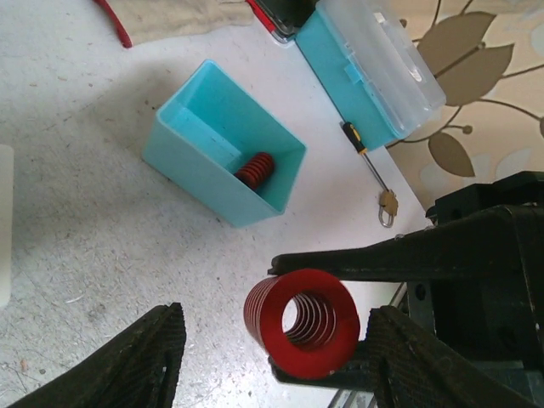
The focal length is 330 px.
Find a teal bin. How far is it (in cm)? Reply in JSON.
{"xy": [210, 127], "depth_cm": 38.8}
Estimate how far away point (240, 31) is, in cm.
50.5
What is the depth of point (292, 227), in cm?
42.0
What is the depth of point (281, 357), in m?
0.092
